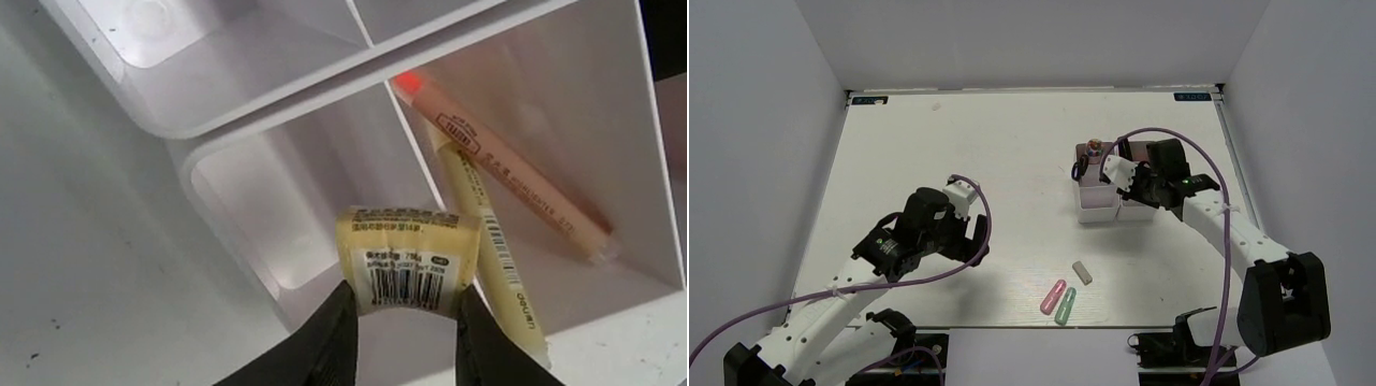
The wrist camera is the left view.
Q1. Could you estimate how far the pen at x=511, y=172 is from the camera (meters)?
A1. 0.188 meters

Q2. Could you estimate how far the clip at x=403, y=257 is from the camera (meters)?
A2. 0.138 meters

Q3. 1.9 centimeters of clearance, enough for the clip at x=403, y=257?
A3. no

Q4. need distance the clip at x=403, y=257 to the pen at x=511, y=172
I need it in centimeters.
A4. 6.4 centimeters

